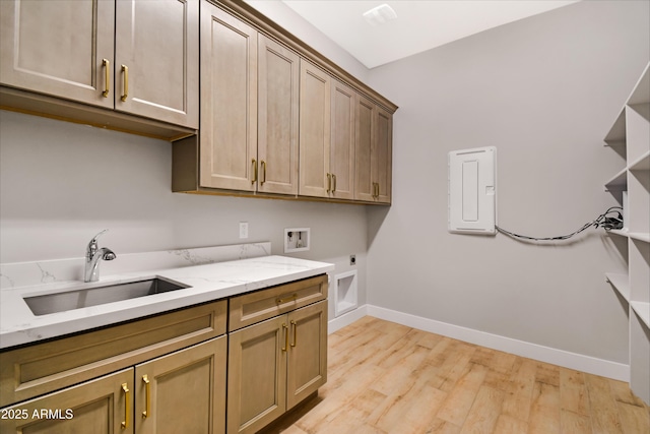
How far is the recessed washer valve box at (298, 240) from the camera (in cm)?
265.2
